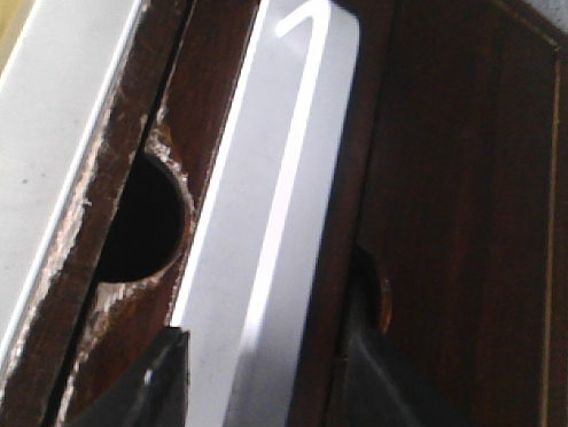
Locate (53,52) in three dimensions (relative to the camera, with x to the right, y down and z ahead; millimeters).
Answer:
(-66, -46, 161)

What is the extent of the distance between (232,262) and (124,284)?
0.098 feet

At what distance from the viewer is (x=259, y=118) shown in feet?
0.559

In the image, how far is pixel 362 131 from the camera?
0.202 m

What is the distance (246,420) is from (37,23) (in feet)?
0.403

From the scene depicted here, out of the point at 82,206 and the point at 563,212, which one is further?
the point at 563,212

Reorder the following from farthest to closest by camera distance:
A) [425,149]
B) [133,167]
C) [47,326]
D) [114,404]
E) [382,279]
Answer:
1. [425,149]
2. [382,279]
3. [133,167]
4. [47,326]
5. [114,404]

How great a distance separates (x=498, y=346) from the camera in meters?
0.218

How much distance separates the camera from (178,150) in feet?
0.549

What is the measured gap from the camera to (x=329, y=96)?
161 mm

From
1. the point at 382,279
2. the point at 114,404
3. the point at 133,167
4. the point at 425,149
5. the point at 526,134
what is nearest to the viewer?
the point at 114,404

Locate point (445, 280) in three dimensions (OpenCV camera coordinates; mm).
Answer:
(59, 25, 211)

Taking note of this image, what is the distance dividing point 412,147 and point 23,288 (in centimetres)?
14.3

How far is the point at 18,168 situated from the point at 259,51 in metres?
0.079

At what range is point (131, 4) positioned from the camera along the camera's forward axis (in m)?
0.176

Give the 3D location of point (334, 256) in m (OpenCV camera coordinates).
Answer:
(0.016, 0.014, 0.182)

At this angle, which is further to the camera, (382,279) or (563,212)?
(563,212)

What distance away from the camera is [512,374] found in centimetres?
21.9

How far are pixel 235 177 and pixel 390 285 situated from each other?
71 millimetres

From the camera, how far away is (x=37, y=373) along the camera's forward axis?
0.447 feet

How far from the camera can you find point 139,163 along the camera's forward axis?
16.2 centimetres

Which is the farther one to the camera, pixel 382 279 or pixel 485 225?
pixel 485 225

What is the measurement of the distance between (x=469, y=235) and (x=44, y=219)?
154mm
